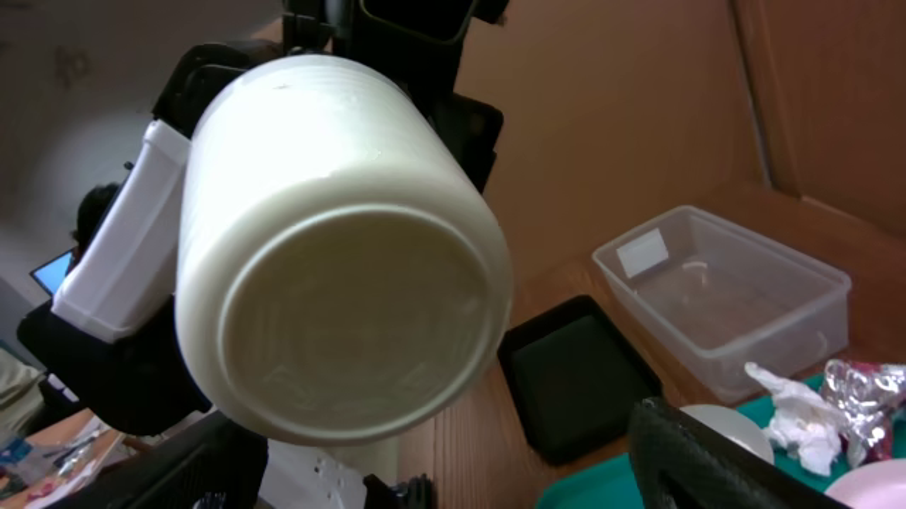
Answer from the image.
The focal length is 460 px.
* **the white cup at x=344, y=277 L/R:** left
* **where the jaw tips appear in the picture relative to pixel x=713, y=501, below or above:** above
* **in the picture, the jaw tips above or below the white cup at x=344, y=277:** below
